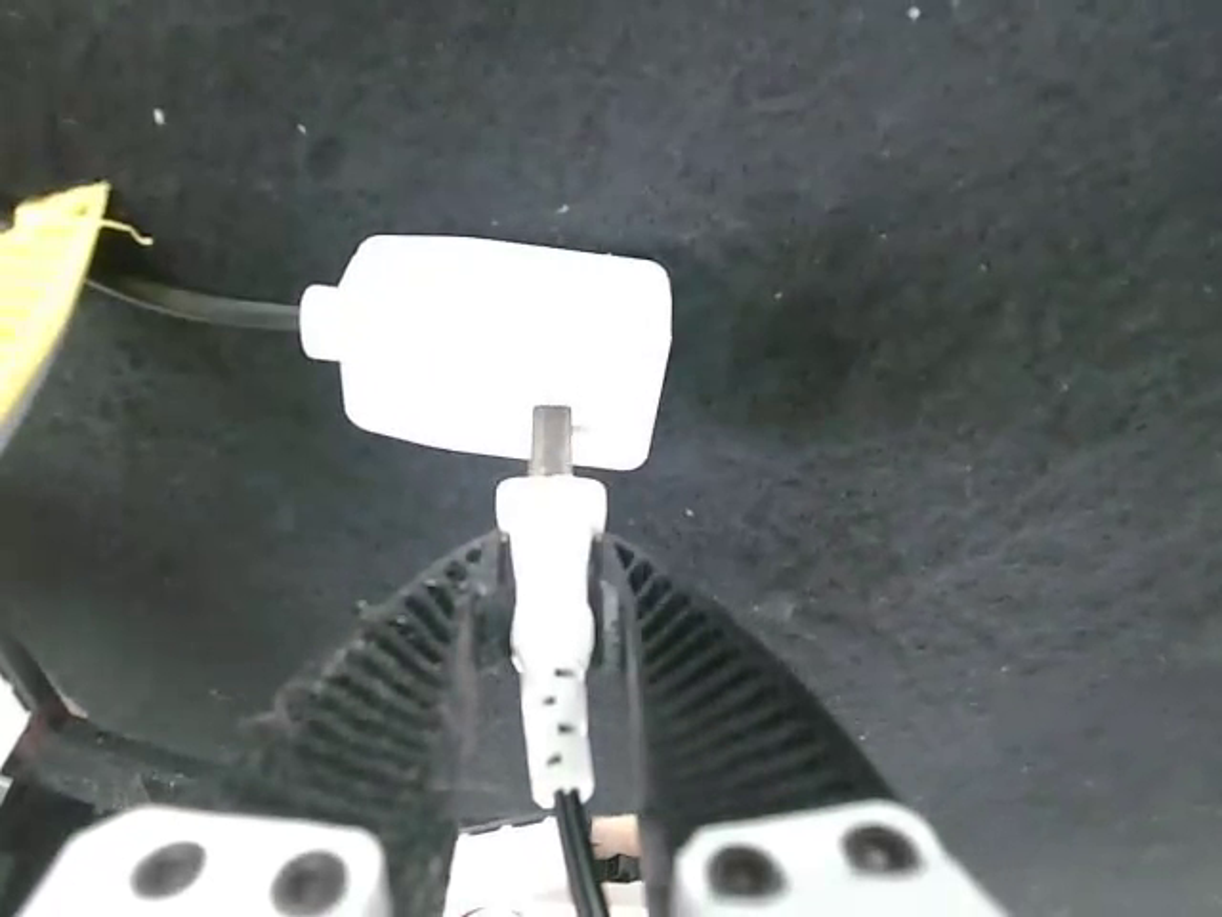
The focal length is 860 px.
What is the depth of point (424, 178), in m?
0.128
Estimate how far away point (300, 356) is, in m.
0.151
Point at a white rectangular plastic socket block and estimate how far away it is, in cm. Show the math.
Location: (451, 335)
Opposite edges: (303, 324), (663, 369)
Apparent size = √((663 − 303)² + (369 − 324)²) = 363 px
True size ≈ 5.7 cm
Depth = focal length × true size ÷ apparent size = 860 × 5.7 ÷ 363 = 13.5 cm
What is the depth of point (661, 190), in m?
0.126
